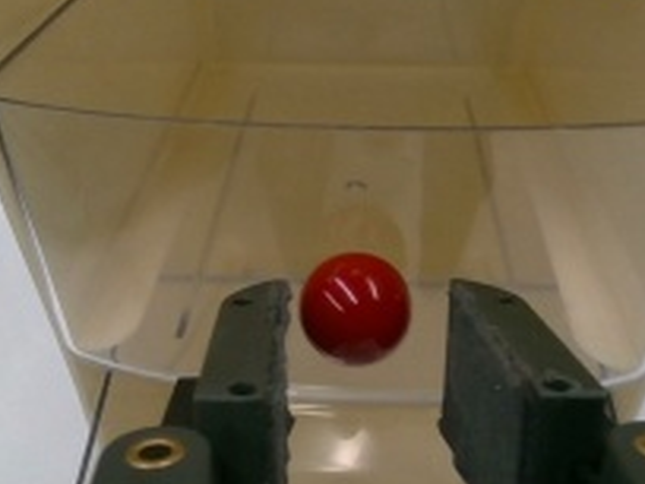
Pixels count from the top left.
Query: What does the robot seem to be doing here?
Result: It looks like it's picking up or placing a red ball at a clear bin.
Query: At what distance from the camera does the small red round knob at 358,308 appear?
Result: 0.104 m
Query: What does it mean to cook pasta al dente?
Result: Cooked but still firm to the bite
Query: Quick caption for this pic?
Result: A glossy red ball between the dark jaws of a gripper, in front of a transparent container.
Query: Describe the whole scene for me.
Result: A shiny red ball sits between two dark gripper fingers that reach in from the bottom of the frame. Behind it is a clear, see-through bin or panel with a beige, tan-looking interior. A pale white area shows at the left edge.
